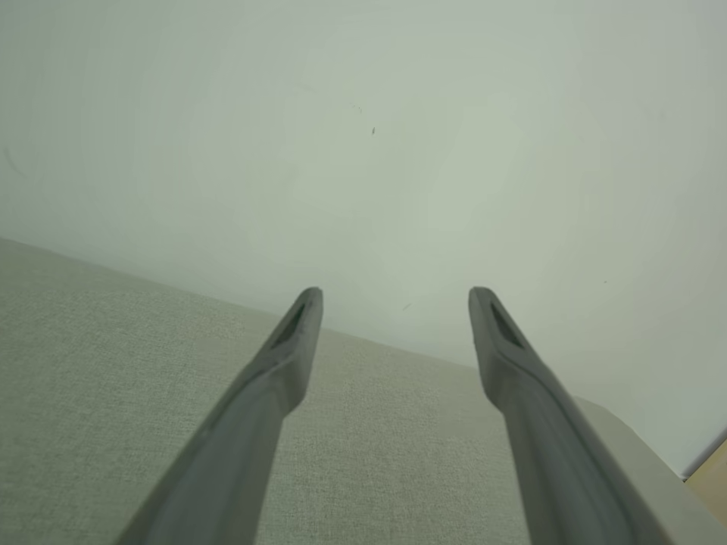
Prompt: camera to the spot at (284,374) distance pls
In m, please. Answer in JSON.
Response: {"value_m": 0.081}

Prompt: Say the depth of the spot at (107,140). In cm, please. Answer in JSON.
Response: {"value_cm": 45.4}

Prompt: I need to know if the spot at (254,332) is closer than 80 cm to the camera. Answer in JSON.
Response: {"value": true}

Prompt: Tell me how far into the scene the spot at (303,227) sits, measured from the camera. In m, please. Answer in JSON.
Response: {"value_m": 0.545}

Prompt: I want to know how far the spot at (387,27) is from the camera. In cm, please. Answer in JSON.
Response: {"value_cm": 45.8}

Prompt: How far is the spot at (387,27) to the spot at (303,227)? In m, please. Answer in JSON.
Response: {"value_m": 0.288}

